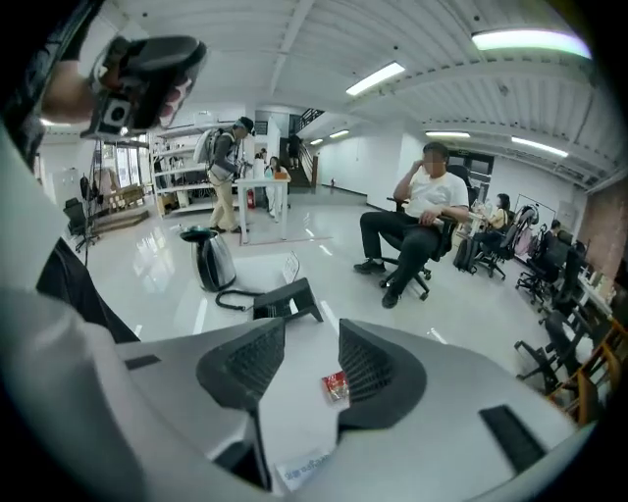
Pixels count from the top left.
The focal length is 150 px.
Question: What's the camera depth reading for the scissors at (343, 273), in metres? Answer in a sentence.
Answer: I'd need a view that shows the scissors, and this one doesn't.

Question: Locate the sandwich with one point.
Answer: The camera can't see the sandwich from here.

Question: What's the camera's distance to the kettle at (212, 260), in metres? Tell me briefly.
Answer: Maybe 0.45 m.

